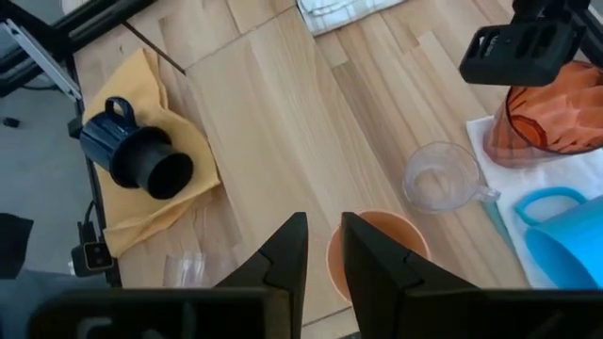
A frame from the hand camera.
The navy mug at x=137, y=155 width? Measure in inches. Digits only.
Answer:
3.8
What is the depth value of the navy mug at x=137, y=155? Measure in inches. Digits only.
Answer:
16.7
Estimate the true distance between the blue mug at x=565, y=239 and the navy mug at x=137, y=155. Measure in inches. Digits only.
Answer:
19.6
Actual length of the navy mug at x=137, y=155, please. Measure in inches. Digits only.
Answer:
6.6
